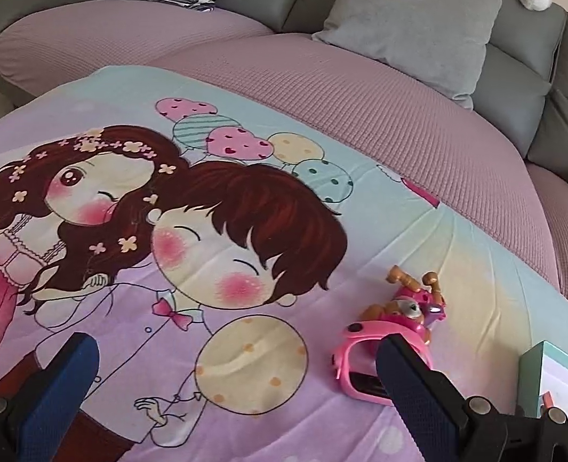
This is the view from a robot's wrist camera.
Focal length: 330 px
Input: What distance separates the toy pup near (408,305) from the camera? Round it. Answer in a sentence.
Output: The camera is 0.19 m from the toy pup near (408,305).
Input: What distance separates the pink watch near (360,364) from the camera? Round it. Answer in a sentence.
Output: The camera is 0.19 m from the pink watch near (360,364).
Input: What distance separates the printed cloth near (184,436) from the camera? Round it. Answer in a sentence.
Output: The camera is 0.14 m from the printed cloth near (184,436).
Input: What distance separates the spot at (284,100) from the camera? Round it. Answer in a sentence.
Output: The camera is 0.42 m from the spot at (284,100).
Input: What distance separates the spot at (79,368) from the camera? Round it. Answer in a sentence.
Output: The camera is 0.08 m from the spot at (79,368).
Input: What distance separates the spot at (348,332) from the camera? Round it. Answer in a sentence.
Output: The camera is 0.17 m from the spot at (348,332).
